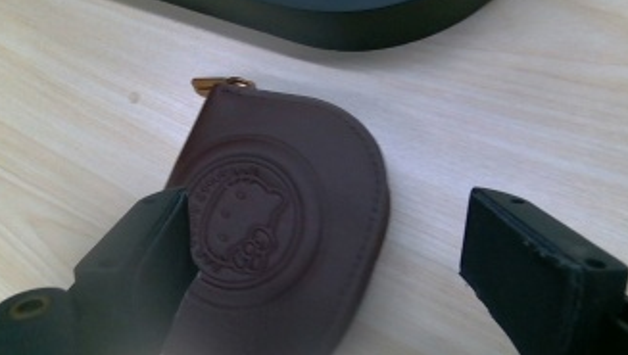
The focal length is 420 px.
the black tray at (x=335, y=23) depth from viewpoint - 16 cm.
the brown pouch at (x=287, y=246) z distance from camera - 14 cm.
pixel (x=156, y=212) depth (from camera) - 9 cm.
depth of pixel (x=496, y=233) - 9 cm.
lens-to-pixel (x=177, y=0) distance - 20 cm.
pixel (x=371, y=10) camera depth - 15 cm.
